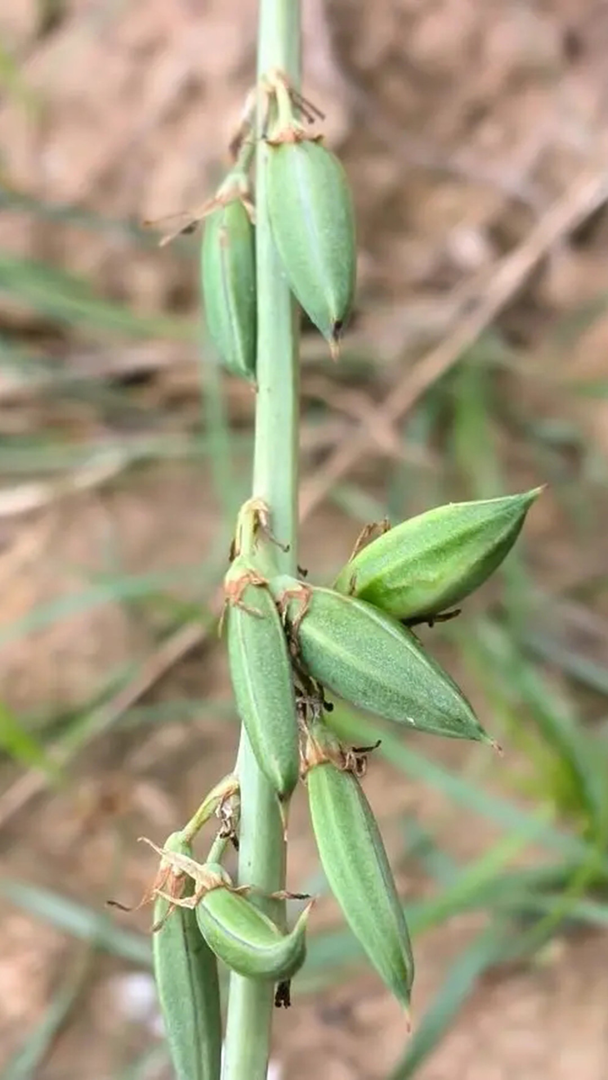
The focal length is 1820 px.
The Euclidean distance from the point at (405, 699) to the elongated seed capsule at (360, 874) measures 12 mm.
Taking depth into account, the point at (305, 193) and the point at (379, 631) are 33 mm apart.
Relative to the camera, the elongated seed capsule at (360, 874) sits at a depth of 120 mm.
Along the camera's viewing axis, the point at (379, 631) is 120 mm out.
